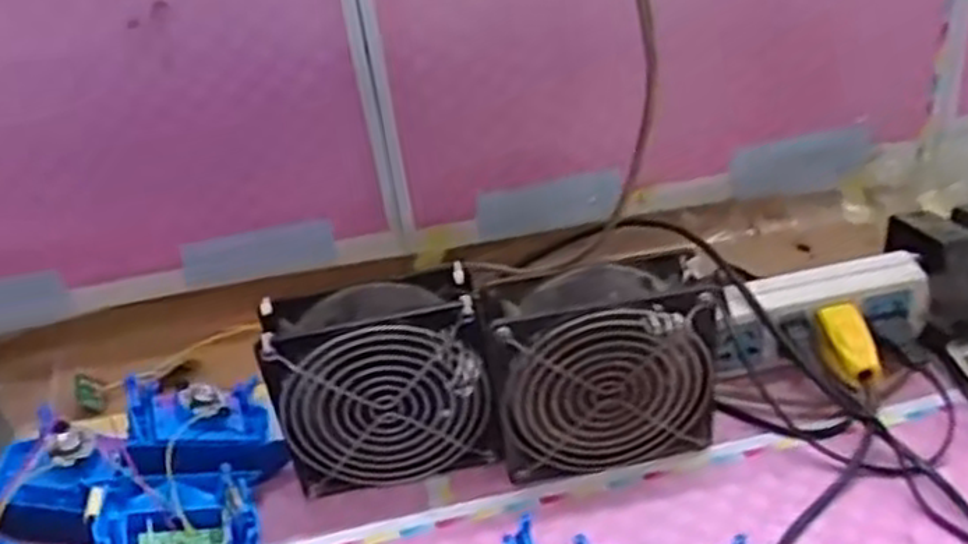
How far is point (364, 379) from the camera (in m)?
0.513
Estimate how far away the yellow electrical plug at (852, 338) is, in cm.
55.5
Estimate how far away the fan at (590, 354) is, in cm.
52.8
